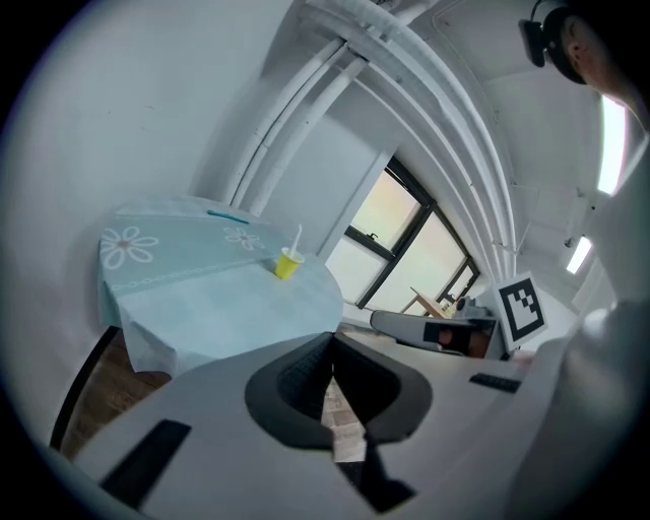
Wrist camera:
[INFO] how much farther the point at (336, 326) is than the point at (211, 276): 108 mm
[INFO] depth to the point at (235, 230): 535 mm
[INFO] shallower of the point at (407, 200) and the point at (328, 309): the point at (328, 309)
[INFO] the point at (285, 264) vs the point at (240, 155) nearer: the point at (285, 264)
